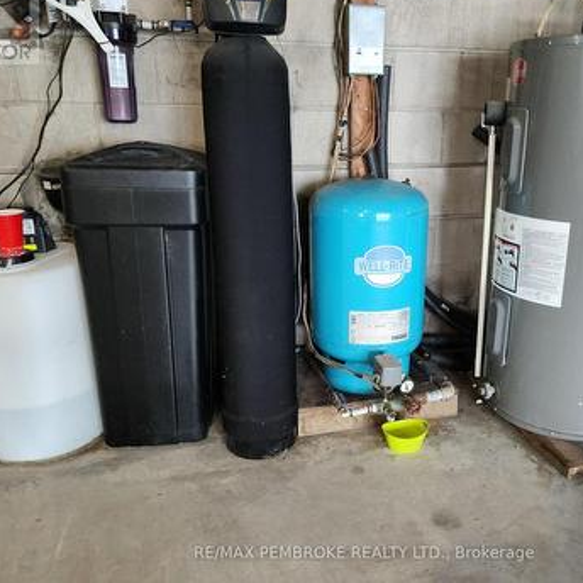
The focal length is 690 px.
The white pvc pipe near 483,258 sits 216.3 centimeters from the camera.
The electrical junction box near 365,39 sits 218.3 centimeters from the camera.
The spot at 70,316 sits 195.2 centimeters from the camera.
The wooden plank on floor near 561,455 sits 198.3 centimeters from the camera.
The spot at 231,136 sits 176.2 centimeters from the camera.
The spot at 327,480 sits 193.7 centimeters from the camera.
